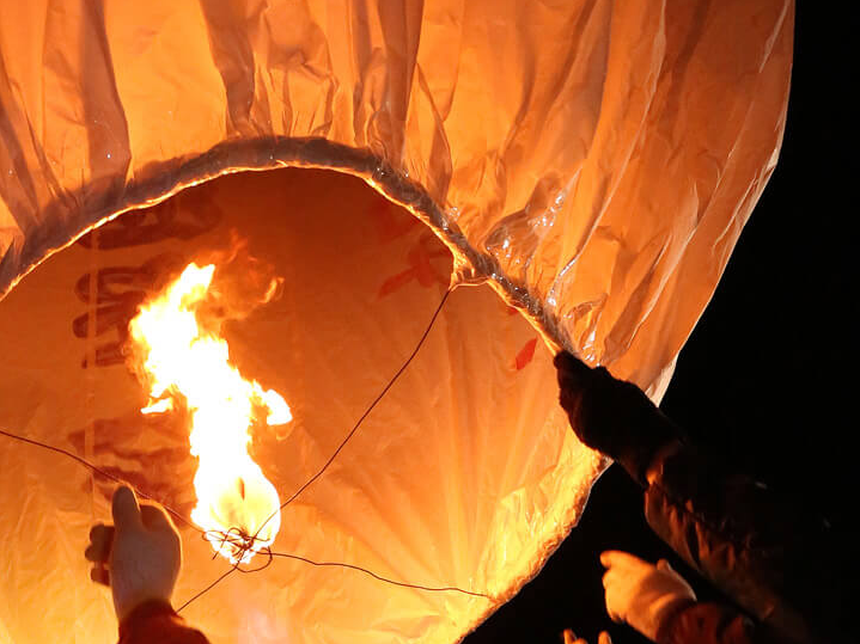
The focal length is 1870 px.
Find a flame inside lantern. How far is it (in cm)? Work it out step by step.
Pixel: (212, 414)
Edges: (169, 286), (255, 550)
Apparent span = sqrt((255 - 169)**2 + (550 - 286)**2) = 278 px
True span ~ 39.5 cm
Depth = focal length * true span / apparent span = 1870 * 39.5 / 278 = 265.7 cm
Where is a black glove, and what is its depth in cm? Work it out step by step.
Pixel: (613, 416)
Edges: (555, 360), (656, 458)
Apparent span = sqrt((656 - 555)**2 + (458 - 360)**2) = 141 px
True span ~ 15.1 cm
Depth = focal length * true span / apparent span = 1870 * 15.1 / 141 = 200.3 cm
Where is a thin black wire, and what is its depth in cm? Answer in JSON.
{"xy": [263, 526], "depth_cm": 241.6}
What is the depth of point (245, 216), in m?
2.93
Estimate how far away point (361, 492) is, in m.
2.74
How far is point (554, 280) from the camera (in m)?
2.03
